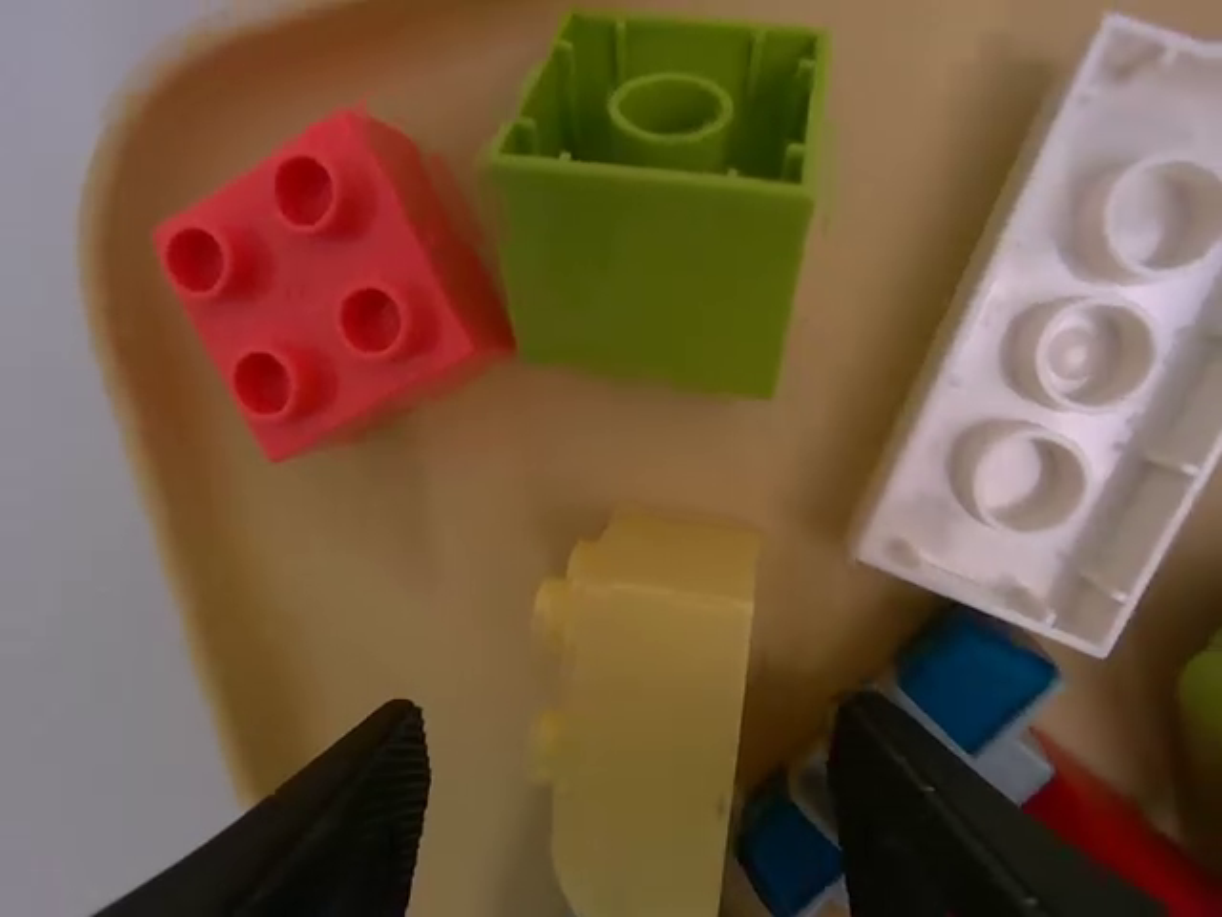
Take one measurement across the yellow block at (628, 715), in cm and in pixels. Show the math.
Physical size ≈ 2.0 cm
Endpoints: (558, 708), (737, 727)
Size in the image = √((737 - 558)² + (727 - 708)²) = 180 px
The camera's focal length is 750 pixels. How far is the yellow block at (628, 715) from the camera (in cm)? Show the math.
Depth = focal length · physical size / size in the image = 750 · 2.0 / 180 = 8.3 cm
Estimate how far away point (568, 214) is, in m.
0.078
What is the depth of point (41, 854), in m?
0.143
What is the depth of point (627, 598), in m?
0.081
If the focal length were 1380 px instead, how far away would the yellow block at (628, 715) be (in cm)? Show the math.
Depth = focal length · physical size / size in the image = 1380 · 2.0 / 180 = 15.3 cm
